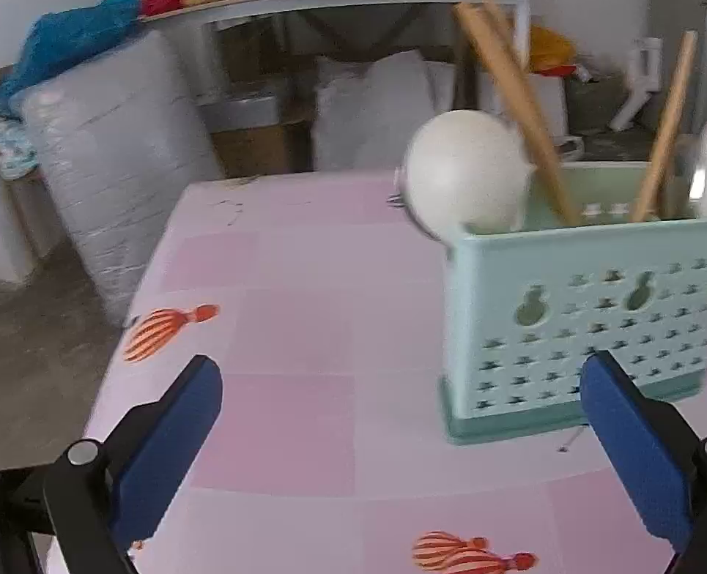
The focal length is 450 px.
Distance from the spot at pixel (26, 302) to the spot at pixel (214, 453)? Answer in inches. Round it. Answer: It comes to 54 in.
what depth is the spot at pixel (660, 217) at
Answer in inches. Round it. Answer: Roughly 8 in from the viewpoint.
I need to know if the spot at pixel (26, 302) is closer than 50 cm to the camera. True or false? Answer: False
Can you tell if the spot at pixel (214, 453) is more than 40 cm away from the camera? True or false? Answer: False
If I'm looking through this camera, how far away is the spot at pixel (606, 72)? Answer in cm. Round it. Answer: The camera is 171 cm from the spot at pixel (606, 72).
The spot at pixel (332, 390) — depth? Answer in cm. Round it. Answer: 29 cm, roughly.
